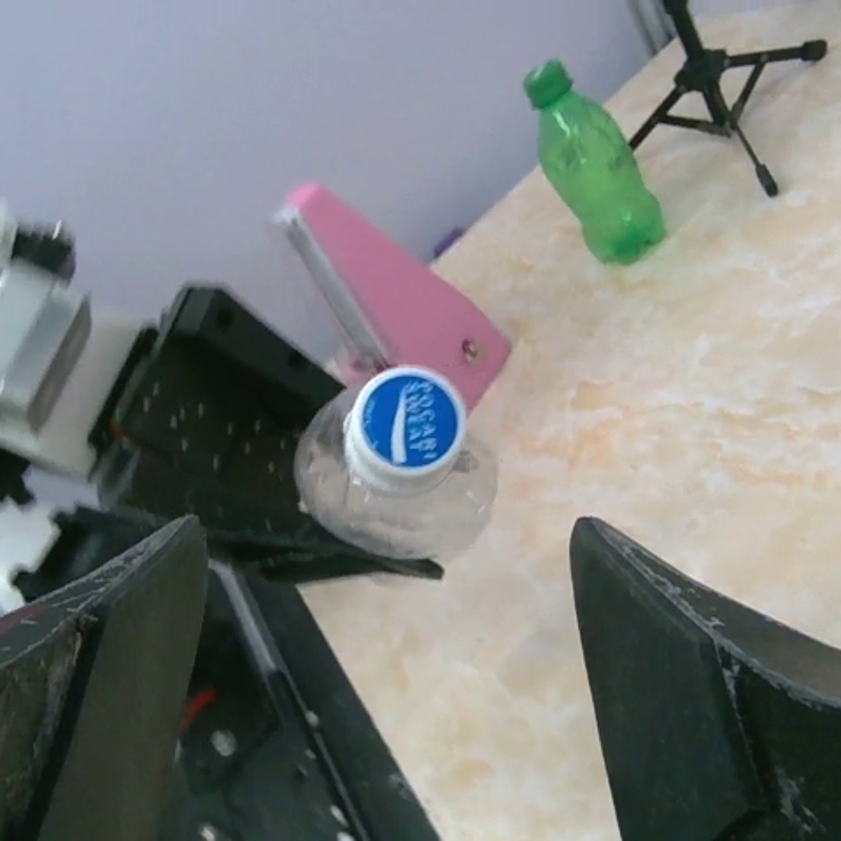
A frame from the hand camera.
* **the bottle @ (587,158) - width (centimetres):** 6
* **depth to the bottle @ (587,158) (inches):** 21
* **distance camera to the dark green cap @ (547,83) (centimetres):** 52
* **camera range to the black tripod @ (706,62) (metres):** 0.58
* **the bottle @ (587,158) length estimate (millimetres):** 163
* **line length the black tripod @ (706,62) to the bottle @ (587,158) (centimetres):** 15
